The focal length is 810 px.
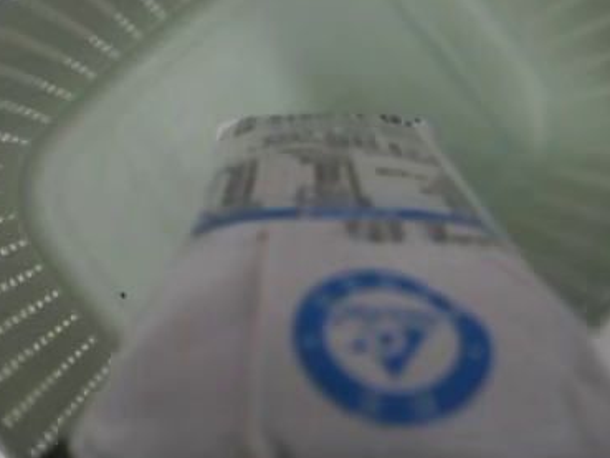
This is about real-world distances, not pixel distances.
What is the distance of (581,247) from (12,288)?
178mm

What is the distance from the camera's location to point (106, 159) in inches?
11.26

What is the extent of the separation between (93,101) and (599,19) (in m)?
0.170

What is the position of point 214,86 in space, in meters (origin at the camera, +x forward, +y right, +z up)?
(0.285, -0.032, 0.050)

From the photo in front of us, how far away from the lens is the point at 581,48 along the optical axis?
262mm

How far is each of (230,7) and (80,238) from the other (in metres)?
0.097

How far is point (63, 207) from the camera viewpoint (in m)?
0.288

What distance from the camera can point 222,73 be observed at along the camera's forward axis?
0.284m

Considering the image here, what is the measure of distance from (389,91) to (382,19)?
2.6cm

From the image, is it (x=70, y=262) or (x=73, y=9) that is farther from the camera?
(x=70, y=262)

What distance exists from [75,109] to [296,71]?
7.8 centimetres

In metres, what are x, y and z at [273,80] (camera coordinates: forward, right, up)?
(0.286, -0.011, 0.053)

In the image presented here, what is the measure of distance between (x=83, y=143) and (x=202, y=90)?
45mm

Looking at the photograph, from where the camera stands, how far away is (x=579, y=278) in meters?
0.242

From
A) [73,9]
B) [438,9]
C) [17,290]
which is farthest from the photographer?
[438,9]

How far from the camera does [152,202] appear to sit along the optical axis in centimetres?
28.8

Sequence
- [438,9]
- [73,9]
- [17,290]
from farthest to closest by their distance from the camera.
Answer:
[438,9]
[17,290]
[73,9]

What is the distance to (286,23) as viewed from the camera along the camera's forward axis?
284 millimetres

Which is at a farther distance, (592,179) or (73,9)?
(592,179)

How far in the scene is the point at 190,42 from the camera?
0.283 metres

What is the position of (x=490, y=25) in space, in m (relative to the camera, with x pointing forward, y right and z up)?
(0.286, 0.067, 0.073)

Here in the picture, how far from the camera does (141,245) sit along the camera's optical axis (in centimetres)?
29.0

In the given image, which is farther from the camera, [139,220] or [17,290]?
[139,220]
